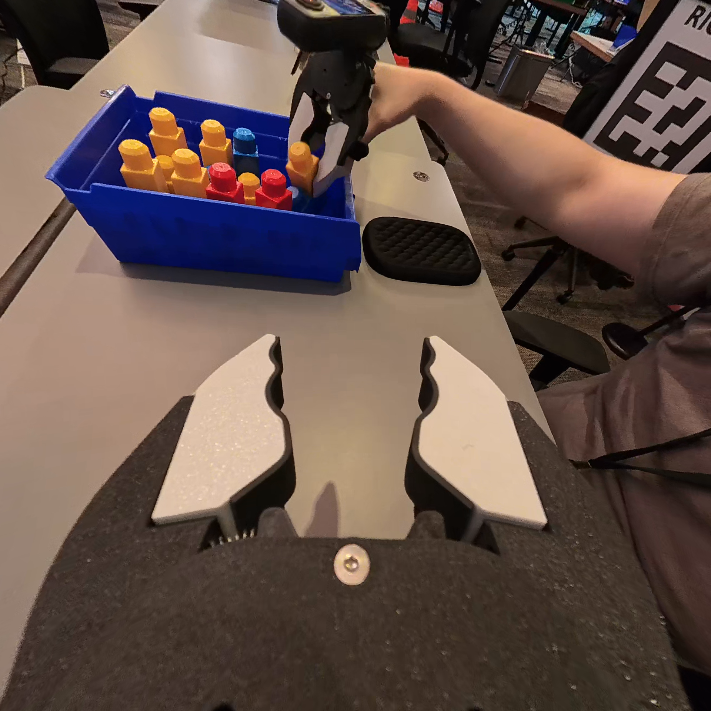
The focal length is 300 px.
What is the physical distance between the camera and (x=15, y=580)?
199mm

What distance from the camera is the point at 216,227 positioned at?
313 millimetres

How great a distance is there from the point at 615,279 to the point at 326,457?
2.160 m

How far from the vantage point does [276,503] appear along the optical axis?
0.242 ft

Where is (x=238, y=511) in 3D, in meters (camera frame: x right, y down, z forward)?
(-0.025, 0.033, 0.063)

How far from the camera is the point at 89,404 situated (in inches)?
10.41

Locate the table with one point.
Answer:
(192,384)

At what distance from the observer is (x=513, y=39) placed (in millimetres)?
4410

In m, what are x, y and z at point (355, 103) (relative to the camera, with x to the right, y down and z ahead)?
(0.000, -0.275, 0.326)

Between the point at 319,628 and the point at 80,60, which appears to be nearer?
the point at 319,628

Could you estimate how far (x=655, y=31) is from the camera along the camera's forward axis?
49.3 centimetres

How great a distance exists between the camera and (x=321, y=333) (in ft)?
1.170

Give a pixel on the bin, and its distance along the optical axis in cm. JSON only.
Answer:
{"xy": [215, 238], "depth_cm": 32.6}

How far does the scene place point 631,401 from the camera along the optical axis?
34.0 cm

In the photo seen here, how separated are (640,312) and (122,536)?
2401mm

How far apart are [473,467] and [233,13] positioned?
1.574 metres

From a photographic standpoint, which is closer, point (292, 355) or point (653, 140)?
point (292, 355)

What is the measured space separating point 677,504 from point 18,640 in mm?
524

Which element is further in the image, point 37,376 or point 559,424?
point 559,424
